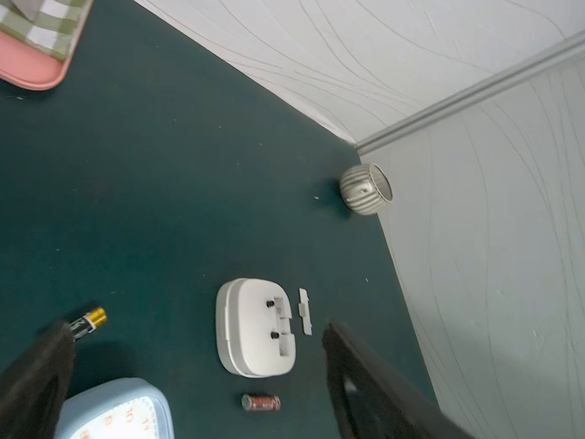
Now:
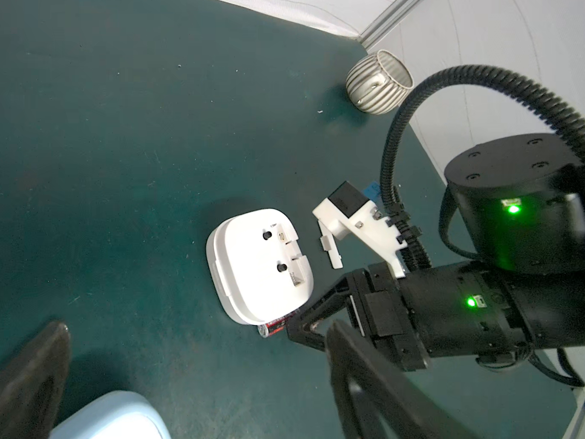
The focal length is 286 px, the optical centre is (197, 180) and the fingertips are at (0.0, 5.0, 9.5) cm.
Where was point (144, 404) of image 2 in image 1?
[156, 391]
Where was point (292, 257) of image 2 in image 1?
[284, 331]
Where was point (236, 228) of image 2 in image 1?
[249, 288]
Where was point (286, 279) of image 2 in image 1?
[275, 347]
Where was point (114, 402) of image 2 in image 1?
[131, 385]
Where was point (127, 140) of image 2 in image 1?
[171, 176]
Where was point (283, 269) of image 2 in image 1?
[275, 336]
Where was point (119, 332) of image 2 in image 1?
[137, 332]
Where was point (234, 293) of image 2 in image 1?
[233, 340]
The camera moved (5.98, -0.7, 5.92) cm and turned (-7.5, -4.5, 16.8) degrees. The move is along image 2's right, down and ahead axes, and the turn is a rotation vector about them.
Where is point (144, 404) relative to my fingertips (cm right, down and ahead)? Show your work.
Match in image 1: (156, 391)
Lens distortion: small
With the camera's turn undone = (156, 391) rotated by (7.5, 4.5, -16.8) degrees = (233, 338)
Shift in x = 233 - 144 = 89 px
Pixels from centre = 233 - 197 = 36 px
Depth = (focal length * move right - pixels from centre * move ahead) / shift = (286 * 5.98 - 36 * 5.92) / 89 = (1710.28 - 213.12) / 89 = 1497.16 / 89 = 16.8 cm
Right of the camera ≈ -3.2 cm
Down from the camera ≈ 12.3 cm
Offset = (right, down, depth) - fingertips = (-3.2, 12.3, 16.8) - (0.0, 5.0, 9.5) = (-3.2, 7.3, 7.3) cm
Between the fingers? no
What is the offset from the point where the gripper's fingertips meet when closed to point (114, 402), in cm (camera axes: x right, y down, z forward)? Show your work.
Match in image 1: (131, 385)
Lens distortion: small
With the camera's turn undone = (131, 385) rotated by (7.5, 4.5, -16.8) degrees = (210, 338)
Shift in x = 210 - 114 = 96 px
Pixels from centre = 210 - 197 = 13 px
Depth = (focal length * move right - pixels from centre * move ahead) / shift = (286 * 5.98 - 13 * 5.92) / 96 = (1710.28 - 76.96) / 96 = 1633.32 / 96 = 17.0 cm
Right of the camera ≈ -4.9 cm
Down from the camera ≈ 12.4 cm
Offset = (right, down, depth) - fingertips = (-4.9, 12.4, 17.0) - (0.0, 5.0, 9.5) = (-4.9, 7.4, 7.5) cm
Between the fingers? no
